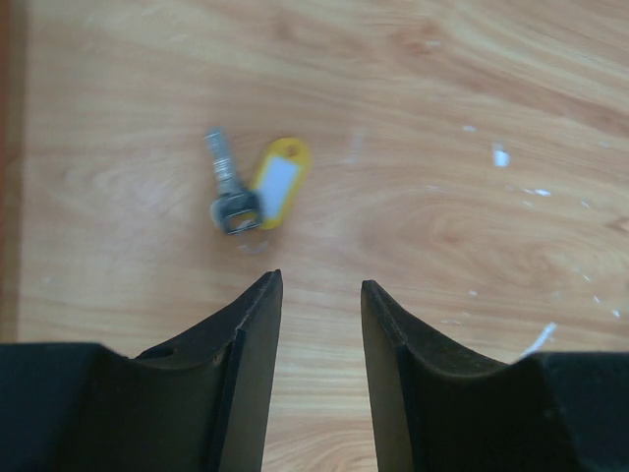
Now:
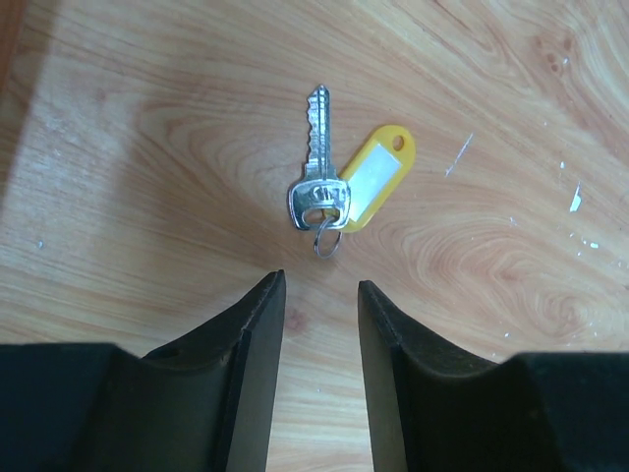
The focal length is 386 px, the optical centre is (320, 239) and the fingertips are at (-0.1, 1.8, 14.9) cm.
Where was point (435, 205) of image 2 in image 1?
[347, 190]
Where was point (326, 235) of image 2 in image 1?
[252, 234]
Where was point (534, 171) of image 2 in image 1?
[439, 141]
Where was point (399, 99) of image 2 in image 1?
[281, 117]
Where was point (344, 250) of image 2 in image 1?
[272, 243]
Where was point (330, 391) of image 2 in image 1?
[304, 364]
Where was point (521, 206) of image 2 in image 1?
[438, 173]
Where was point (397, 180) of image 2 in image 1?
[301, 179]
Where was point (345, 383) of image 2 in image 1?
[314, 356]
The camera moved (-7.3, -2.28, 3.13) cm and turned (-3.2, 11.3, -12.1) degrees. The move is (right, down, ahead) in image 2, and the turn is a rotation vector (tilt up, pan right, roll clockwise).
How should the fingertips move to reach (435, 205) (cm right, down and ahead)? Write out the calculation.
Match in image 1: (347, 190)
Lens distortion: small
Corrected for the turn = (347, 190) rotated by (3.2, -11.3, 12.1) degrees = (283, 167)
Parallax in x = 283 - 435 = -152 px
Pixels from centre = 283 - 320 = -37 px
Depth = (focal length × move right - pixels from centre × move ahead) / parallax = (386 × (-7.3) - (-37) × 3.13) / (-152) = (-2817.8 - (-115.81)) / (-152) = -2701.99 / (-152) = 17.8 cm
Right of the camera = (x - centre x) × depth / focal length = (435 - 320) × 17.8 / 386 = 5.3 cm
Down from the camera = (y - centre y) × depth / focal length = (205 - 239) × 17.8 / 386 = -1.6 cm
Offset = (right, down, depth) - fingertips = (5.3, -1.6, 17.8) - (-0.1, 1.8, 14.9) = (5.4, -3.4, 2.9) cm
Between the fingers? no
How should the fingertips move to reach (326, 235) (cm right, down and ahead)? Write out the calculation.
Match in image 1: (252, 234)
Lens distortion: small
Corrected for the turn = (252, 234) rotated by (3.2, -11.3, 12.1) degrees = (175, 188)
Parallax in x = 175 - 326 = -151 px
Pixels from centre = 175 - 320 = -145 px
Depth = (focal length × move right - pixels from centre × move ahead) / parallax = (386 × (-7.3) - (-145) × 3.13) / (-151) = (-2817.8 - (-453.85)) / (-151) = -2363.95 / (-151) = 15.7 cm
Right of the camera = (x - centre x) × depth / focal length = (326 - 320) × 15.7 / 386 = 0.2 cm
Down from the camera = (y - centre y) × depth / focal length = (235 - 239) × 15.7 / 386 = -0.2 cm
Offset = (right, down, depth) - fingertips = (0.2, -0.2, 15.7) - (-0.1, 1.8, 14.9) = (0.3, -2.0, 0.8) cm
Between the fingers? no
